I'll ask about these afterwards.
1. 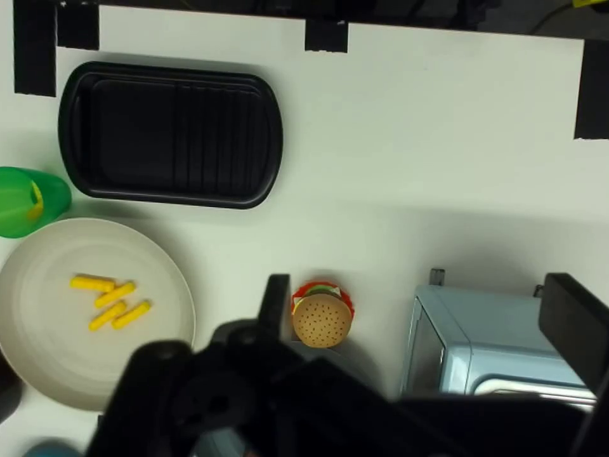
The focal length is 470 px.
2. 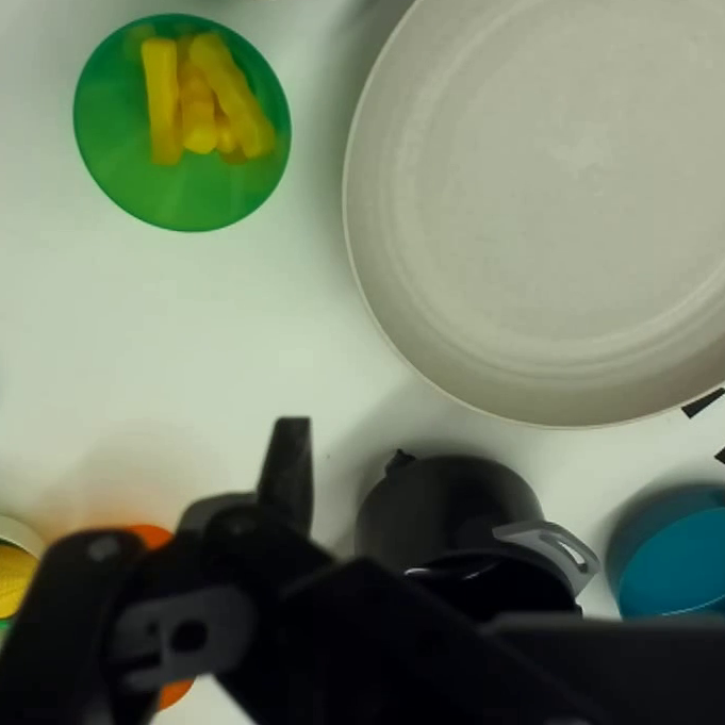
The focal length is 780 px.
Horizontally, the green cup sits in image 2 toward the left.
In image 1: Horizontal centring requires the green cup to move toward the right.
